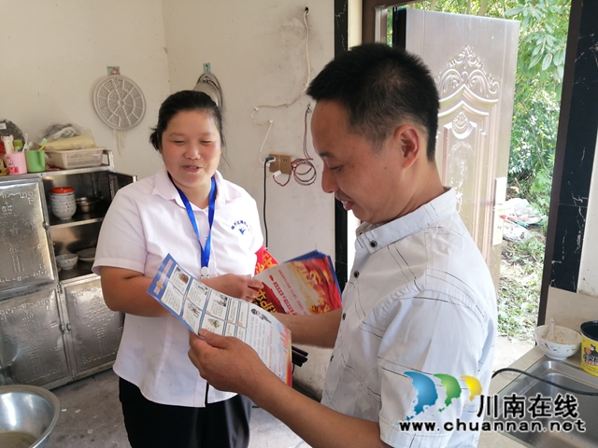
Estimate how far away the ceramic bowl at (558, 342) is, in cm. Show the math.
Edges: (535, 341), (581, 341)
Actual size ~ 13.3 cm
Size in pixels = 581 - 535 = 46 px
Focal length ~ 470 px
Distance = focal length * actual size / size in pixels = 470 * 13.3 / 46 = 135.9 cm
